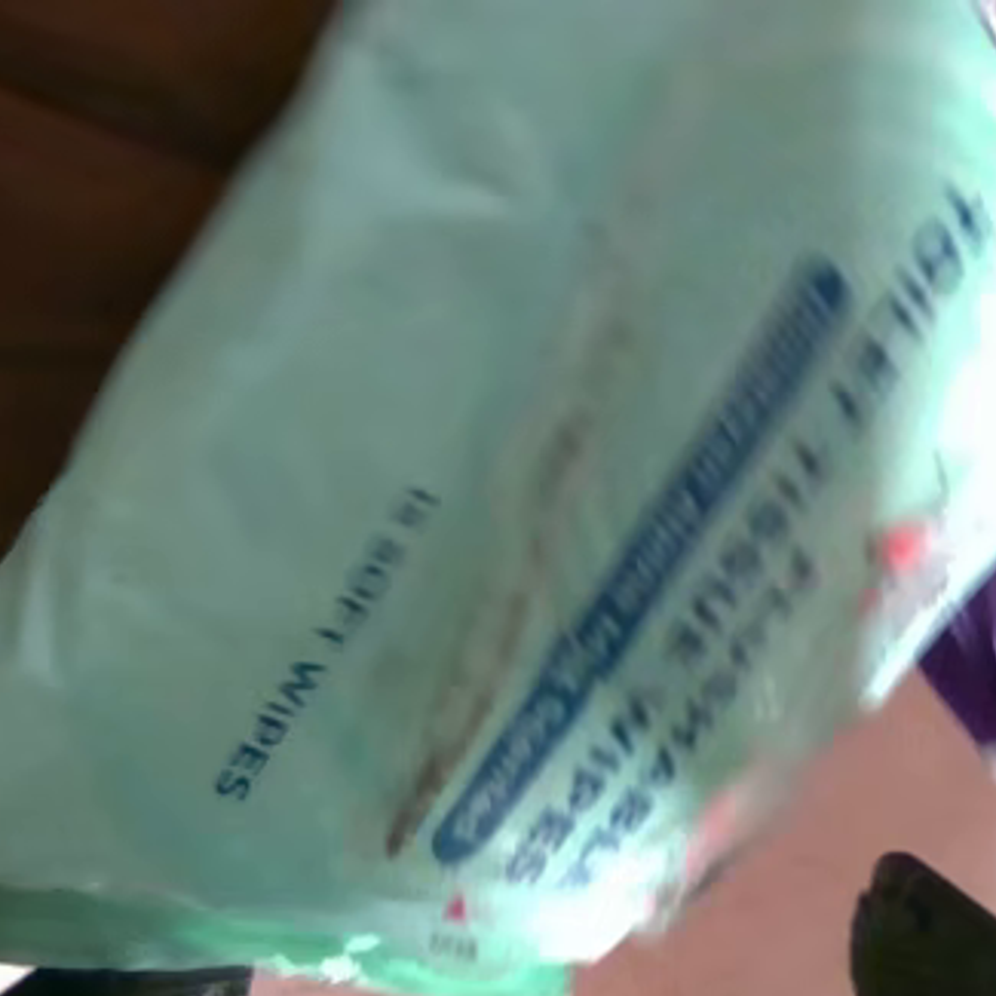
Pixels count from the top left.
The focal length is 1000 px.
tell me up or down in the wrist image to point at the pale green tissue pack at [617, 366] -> up
